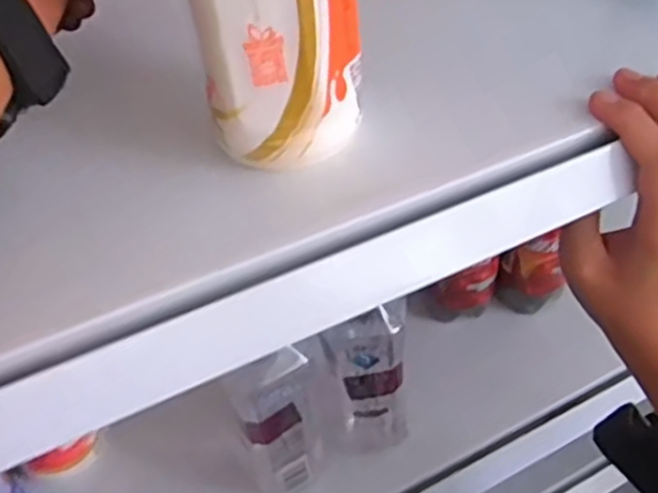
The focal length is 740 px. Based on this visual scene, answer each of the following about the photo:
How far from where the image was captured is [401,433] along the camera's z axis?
0.53m

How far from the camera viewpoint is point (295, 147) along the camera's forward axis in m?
0.31

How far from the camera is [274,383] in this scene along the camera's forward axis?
1.444 feet

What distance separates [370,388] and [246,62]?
273 mm

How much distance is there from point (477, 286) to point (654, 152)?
0.28m

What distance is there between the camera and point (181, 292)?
0.28 metres

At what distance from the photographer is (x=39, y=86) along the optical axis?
27.2 centimetres

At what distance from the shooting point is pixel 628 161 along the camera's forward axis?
32.9cm

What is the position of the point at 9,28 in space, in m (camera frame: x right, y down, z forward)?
(-0.101, -0.071, 0.260)

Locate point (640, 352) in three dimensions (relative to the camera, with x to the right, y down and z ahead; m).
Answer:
(0.172, 0.059, 0.389)

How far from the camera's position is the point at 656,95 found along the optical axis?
328 mm

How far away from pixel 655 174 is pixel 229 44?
0.20 metres

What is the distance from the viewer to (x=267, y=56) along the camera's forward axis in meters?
0.28

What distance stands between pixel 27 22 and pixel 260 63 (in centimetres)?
7.6

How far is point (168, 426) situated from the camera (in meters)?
0.59

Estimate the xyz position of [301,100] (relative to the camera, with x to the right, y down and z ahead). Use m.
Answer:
(-0.010, -0.057, 0.296)
